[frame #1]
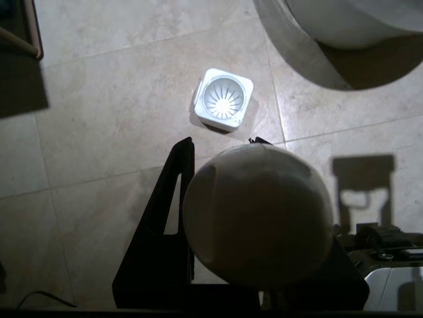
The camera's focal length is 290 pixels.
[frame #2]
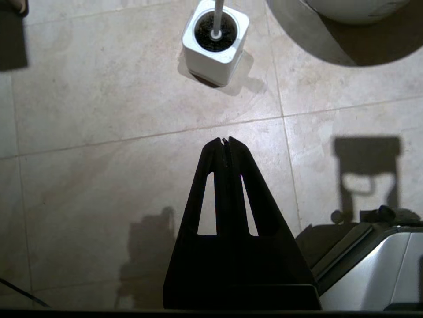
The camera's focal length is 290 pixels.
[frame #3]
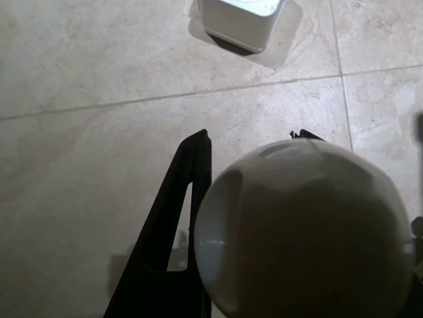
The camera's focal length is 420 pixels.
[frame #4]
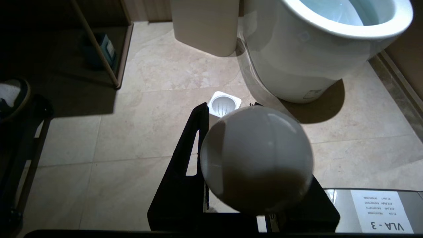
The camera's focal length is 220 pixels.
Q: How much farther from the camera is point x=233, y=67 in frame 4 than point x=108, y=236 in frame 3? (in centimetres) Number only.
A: 39.0
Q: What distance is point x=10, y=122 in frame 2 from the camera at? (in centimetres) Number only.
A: 64.0
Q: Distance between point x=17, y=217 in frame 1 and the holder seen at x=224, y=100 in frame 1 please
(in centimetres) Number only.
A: 62.3
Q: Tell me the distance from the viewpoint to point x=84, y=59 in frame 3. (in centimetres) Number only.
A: 62.8
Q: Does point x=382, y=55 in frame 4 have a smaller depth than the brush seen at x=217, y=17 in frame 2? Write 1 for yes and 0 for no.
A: 0
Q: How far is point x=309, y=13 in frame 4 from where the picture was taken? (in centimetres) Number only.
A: 54.6
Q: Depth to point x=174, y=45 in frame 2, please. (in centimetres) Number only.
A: 65.4
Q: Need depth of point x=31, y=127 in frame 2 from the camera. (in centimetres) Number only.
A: 63.9
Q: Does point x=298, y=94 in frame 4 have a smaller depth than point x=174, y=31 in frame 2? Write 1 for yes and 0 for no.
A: 0
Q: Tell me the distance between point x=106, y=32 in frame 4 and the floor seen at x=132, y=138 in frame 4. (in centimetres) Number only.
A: 67.5
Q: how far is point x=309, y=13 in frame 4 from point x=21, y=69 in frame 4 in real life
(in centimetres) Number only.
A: 123.7
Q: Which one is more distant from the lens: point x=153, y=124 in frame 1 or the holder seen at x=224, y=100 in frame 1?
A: point x=153, y=124 in frame 1
